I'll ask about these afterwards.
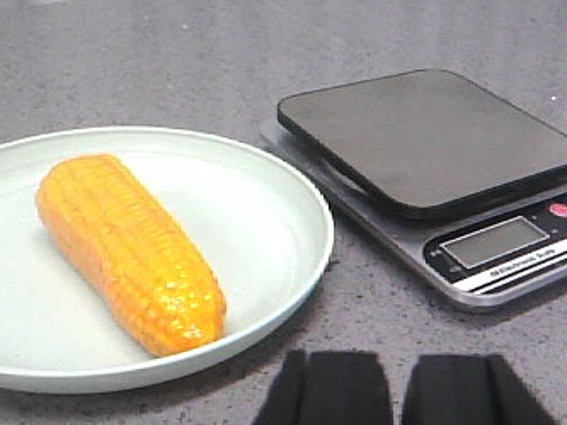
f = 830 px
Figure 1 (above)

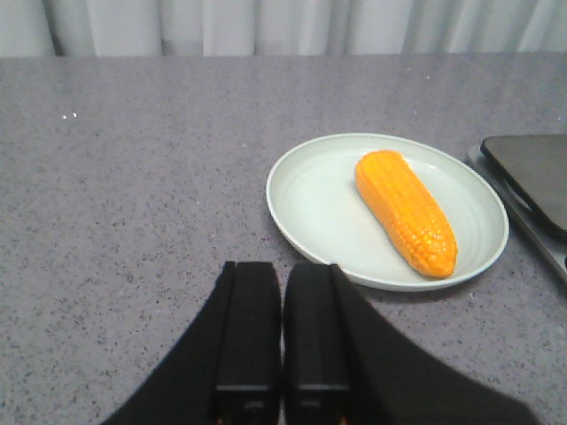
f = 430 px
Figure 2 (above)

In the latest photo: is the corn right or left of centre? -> Right.
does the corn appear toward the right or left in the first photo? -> Left.
